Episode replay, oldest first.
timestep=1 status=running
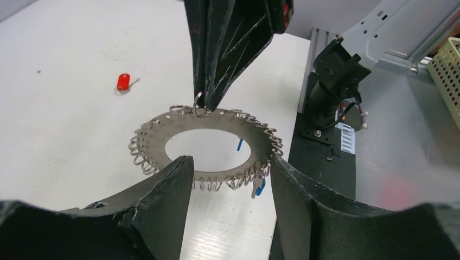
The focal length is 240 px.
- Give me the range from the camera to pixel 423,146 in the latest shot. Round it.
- 0.50 m.
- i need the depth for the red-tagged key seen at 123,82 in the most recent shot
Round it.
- 0.47 m.
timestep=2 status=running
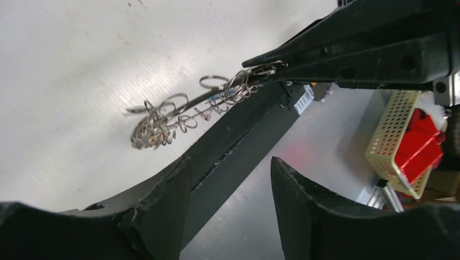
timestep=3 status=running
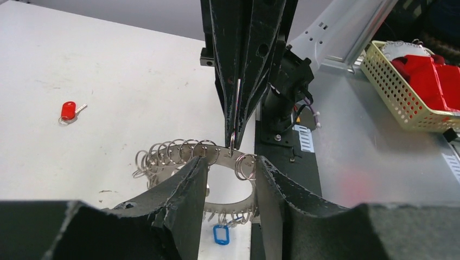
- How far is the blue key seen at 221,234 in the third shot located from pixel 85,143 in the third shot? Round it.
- 0.28 m.
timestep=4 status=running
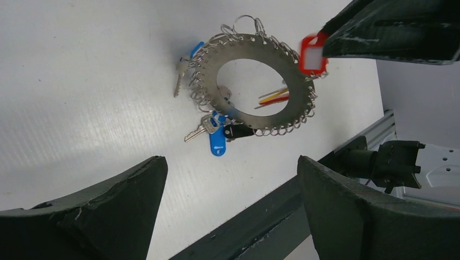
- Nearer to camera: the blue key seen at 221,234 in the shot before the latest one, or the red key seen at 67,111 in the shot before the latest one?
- The blue key.
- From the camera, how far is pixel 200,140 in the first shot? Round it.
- 0.43 m.
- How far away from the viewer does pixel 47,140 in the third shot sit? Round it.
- 0.39 m.
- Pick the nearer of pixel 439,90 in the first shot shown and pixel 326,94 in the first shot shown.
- Pixel 326,94 in the first shot shown.
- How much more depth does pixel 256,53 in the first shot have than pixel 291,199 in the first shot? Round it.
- 0.09 m.
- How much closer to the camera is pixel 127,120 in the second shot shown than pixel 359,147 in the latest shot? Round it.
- 0.20 m.
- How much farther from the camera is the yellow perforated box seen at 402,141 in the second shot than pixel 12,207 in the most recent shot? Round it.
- 0.43 m.
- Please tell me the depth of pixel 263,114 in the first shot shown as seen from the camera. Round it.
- 0.48 m.
